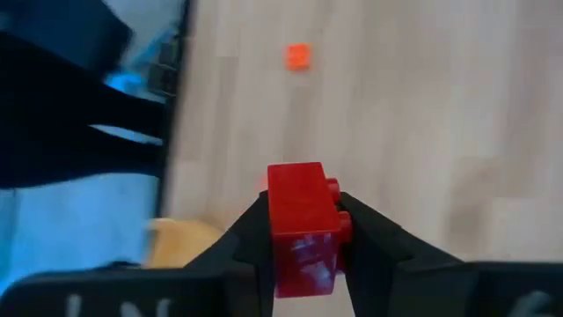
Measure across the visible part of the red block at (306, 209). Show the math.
True size ≈ 4.5 cm
Edge pixels: (304, 163), (312, 295)
Apparent size = sqrt((312 - 304)^2 + (295 - 163)^2) = 132 px
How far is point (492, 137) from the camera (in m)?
0.359
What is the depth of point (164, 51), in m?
0.471
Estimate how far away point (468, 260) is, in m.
0.363
